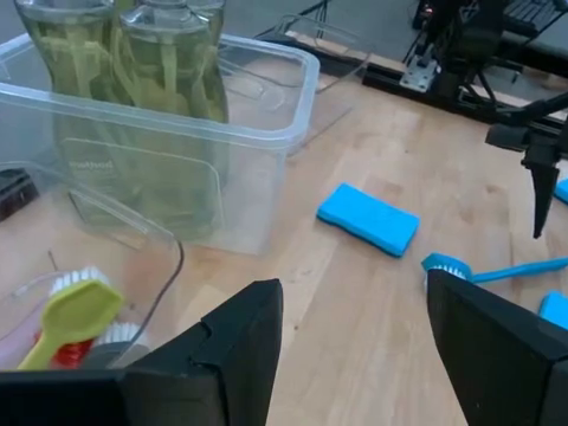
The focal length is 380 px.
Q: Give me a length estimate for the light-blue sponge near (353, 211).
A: close to 10.3 centimeters
